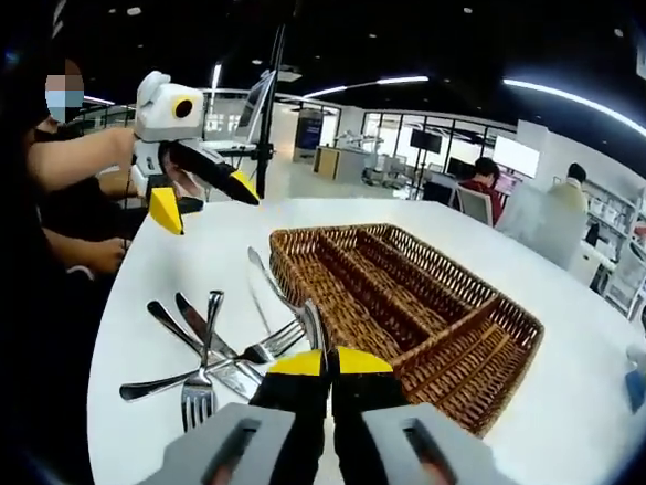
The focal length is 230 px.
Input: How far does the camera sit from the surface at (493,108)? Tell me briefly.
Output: It's 334.9cm away.
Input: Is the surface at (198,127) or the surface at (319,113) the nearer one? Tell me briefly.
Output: I'd say the surface at (198,127).
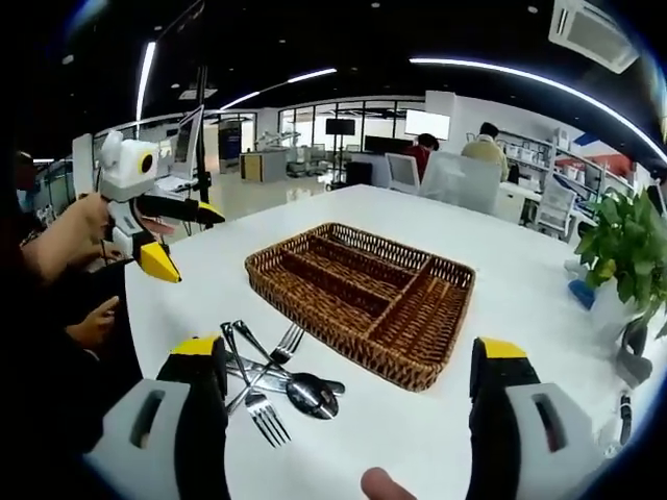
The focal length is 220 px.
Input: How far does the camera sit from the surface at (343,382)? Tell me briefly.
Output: It's 22.2cm away.
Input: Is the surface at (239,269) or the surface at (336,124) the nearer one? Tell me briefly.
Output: I'd say the surface at (239,269).
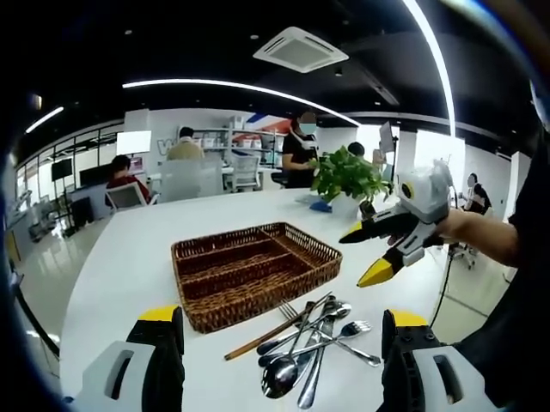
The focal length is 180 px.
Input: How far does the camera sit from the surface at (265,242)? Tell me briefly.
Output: It's 47.3cm away.
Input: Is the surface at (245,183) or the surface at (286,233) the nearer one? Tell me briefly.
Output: I'd say the surface at (286,233).
